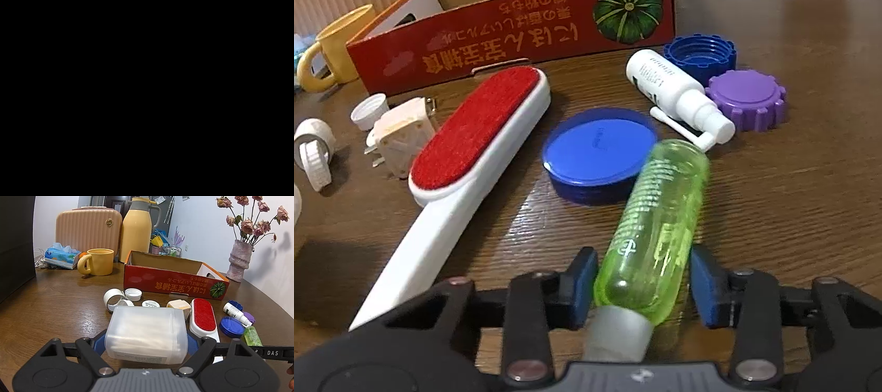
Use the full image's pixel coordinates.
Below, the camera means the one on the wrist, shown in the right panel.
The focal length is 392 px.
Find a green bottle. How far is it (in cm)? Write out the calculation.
Location: (656, 221)
Edges: (611, 241), (683, 269)
Apparent size = sqrt((683 - 611)^2 + (269 - 241)^2) = 77 px
Actual size ≈ 2.7 cm
Depth = focal length * actual size / apparent size = 392 * 2.7 / 77 = 13.7 cm
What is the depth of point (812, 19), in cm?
35.4
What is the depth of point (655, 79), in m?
0.243
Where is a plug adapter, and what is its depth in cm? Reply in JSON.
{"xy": [404, 142], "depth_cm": 22.3}
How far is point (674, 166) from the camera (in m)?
0.155
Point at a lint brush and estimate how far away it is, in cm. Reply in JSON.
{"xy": [475, 137], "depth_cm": 21.2}
